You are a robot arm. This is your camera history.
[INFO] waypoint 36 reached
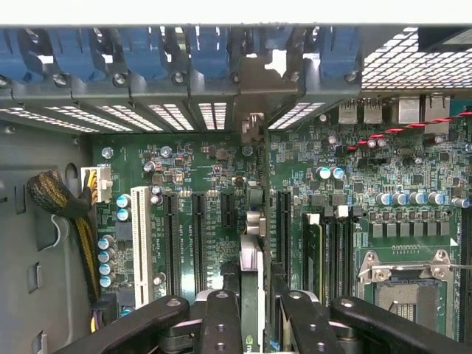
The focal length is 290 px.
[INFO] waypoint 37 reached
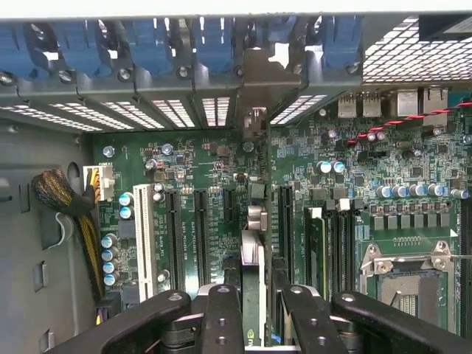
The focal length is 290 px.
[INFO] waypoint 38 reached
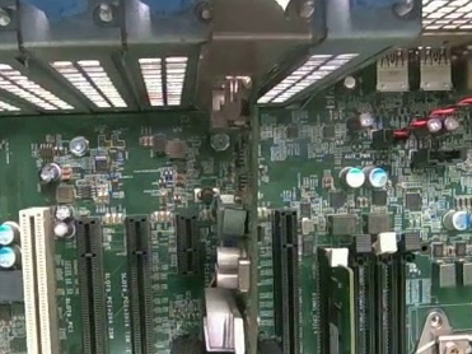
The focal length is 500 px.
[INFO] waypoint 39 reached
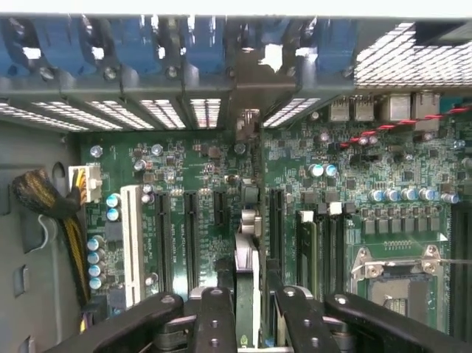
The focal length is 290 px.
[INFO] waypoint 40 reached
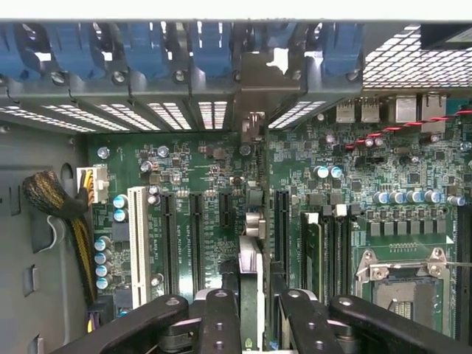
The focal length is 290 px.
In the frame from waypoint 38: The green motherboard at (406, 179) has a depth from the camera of 22.2 centimeters.
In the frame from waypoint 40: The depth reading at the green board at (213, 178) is 21.0 centimeters.
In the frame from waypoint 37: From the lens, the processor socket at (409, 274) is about 22.2 centimeters away.
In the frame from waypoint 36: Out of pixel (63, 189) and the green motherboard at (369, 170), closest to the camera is pixel (63, 189).
